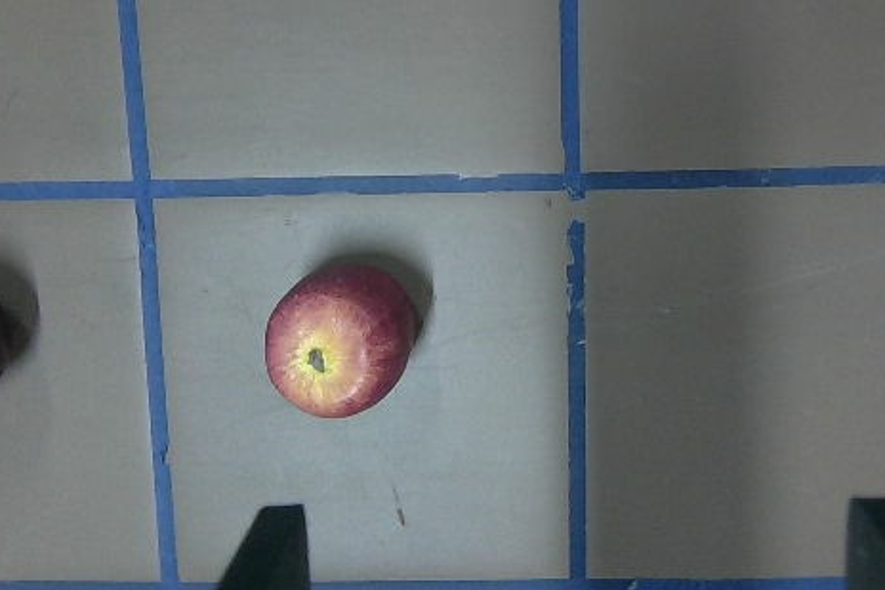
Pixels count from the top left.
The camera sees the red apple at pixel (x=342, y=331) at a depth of 437 millimeters.
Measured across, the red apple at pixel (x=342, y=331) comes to 80 millimeters.
